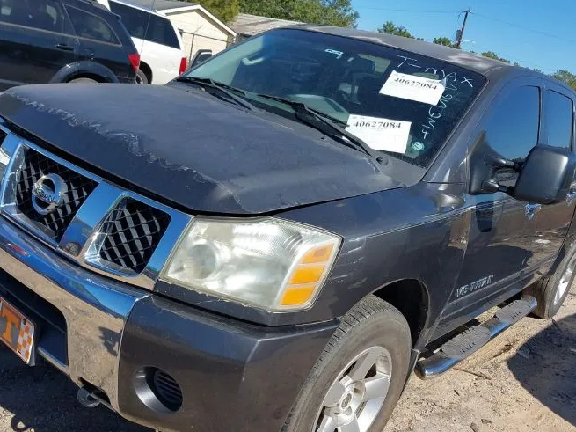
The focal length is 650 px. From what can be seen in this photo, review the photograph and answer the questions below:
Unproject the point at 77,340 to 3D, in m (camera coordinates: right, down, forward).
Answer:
(-0.70, 0.42, 2.20)

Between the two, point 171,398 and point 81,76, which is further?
point 81,76

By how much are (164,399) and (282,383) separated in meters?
0.41

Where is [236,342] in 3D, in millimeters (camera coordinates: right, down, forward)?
(-156, 389, 2008)

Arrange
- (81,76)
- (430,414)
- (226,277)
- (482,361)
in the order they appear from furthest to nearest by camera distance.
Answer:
1. (81,76)
2. (482,361)
3. (430,414)
4. (226,277)

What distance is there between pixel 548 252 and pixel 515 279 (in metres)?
0.59

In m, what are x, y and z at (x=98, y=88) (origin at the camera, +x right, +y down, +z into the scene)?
(-0.87, -0.58, 3.04)

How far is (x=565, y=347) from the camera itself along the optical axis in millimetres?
5020

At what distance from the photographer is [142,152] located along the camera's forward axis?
7.45 feet

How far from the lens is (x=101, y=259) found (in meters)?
2.20

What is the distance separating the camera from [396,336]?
2626 millimetres

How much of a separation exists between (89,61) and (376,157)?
7117 millimetres

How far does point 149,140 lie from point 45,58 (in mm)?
7009

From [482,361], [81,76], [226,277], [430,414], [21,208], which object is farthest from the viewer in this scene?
[81,76]

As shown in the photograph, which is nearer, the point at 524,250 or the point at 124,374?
the point at 124,374

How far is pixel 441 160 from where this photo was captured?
9.38 feet

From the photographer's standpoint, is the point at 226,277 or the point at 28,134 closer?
the point at 226,277

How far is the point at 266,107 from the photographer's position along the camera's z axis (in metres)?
3.18

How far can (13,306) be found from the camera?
244 centimetres

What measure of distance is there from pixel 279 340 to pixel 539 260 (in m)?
2.79

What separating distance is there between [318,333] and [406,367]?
2.77 ft

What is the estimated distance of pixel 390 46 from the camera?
3557 millimetres

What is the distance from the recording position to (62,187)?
2361mm
